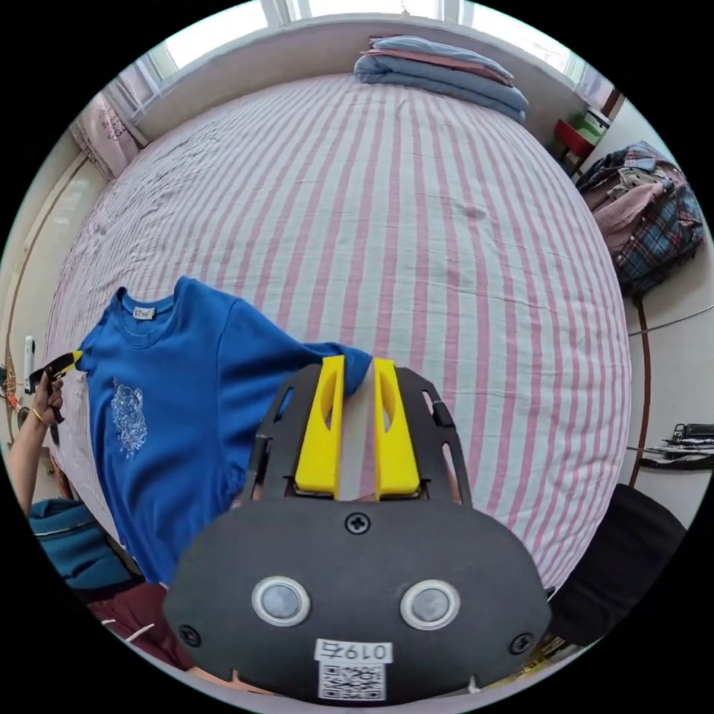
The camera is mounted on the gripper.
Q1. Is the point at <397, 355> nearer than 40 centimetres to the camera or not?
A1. yes

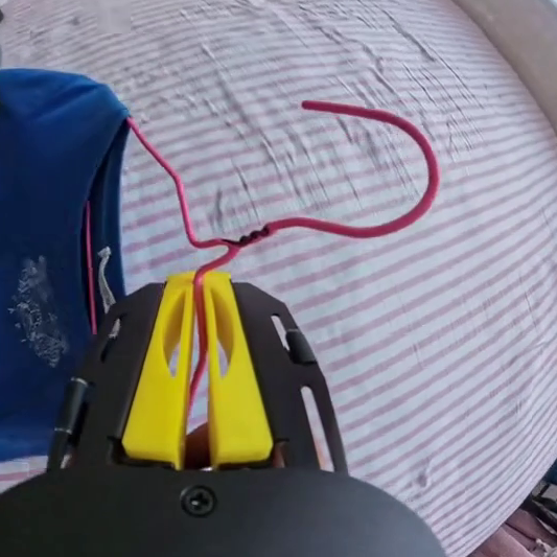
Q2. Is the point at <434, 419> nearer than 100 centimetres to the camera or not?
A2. yes

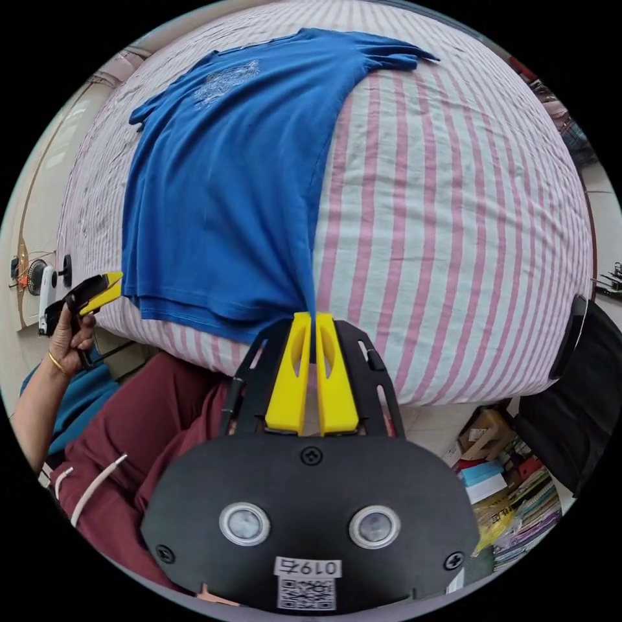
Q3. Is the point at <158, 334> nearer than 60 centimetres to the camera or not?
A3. yes

